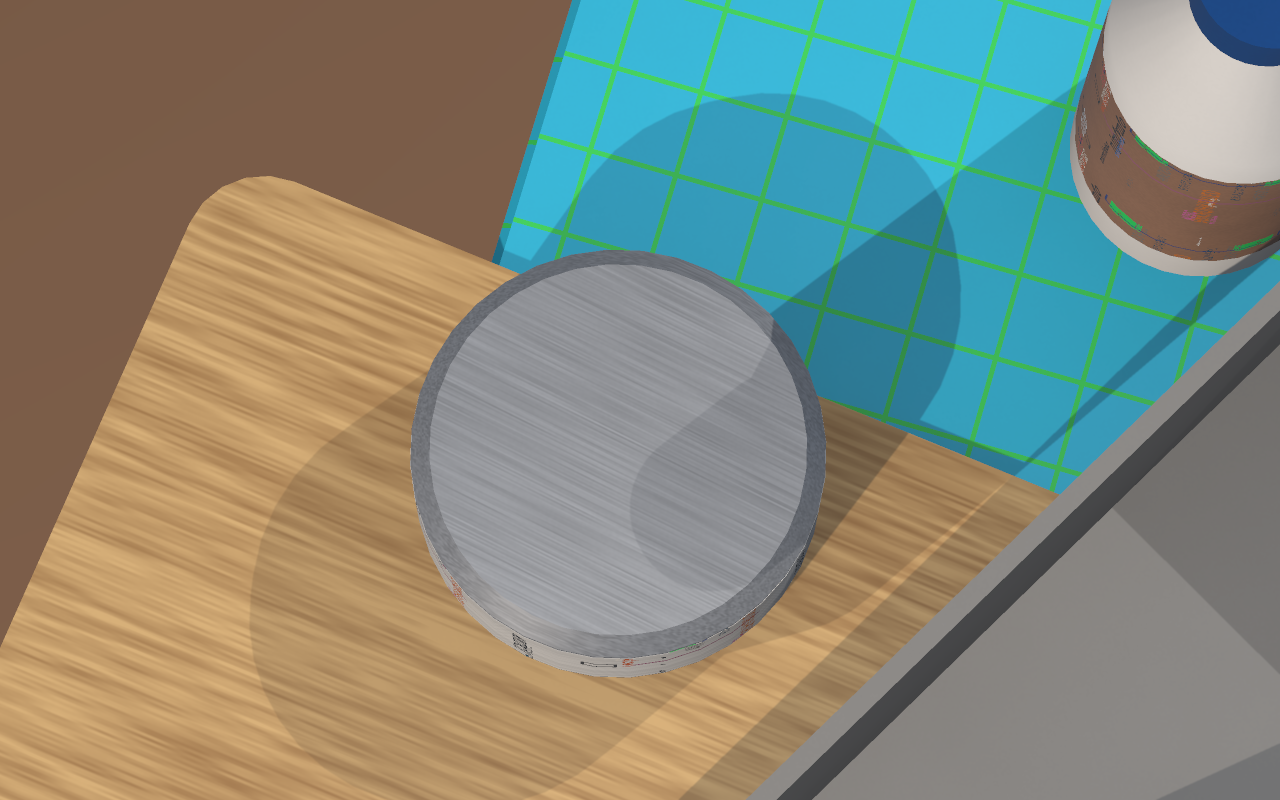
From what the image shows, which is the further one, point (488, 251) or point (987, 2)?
point (488, 251)

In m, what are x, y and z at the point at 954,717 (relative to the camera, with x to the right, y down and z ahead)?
(0.065, 0.066, 1.134)

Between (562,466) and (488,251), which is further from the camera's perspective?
(488,251)

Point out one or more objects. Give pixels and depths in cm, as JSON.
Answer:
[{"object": "can", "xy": [618, 463], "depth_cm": 111.2}]

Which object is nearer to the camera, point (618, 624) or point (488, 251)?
point (618, 624)

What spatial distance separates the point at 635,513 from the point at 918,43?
0.428 ft

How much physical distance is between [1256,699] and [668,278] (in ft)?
0.49

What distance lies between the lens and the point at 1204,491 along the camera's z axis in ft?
3.75

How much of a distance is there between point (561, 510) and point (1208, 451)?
140 mm

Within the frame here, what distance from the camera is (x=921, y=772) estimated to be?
1.13 metres

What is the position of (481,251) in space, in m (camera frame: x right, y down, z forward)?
(-0.057, -0.054, 1.975)

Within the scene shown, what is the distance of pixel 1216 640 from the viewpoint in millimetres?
1138

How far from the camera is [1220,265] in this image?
3.773ft

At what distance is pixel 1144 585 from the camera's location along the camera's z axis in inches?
44.88

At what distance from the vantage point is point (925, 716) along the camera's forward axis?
113.4 cm

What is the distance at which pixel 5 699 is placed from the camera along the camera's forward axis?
1137 mm

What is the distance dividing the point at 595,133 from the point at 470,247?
2.664 ft

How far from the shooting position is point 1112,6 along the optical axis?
1.07 m
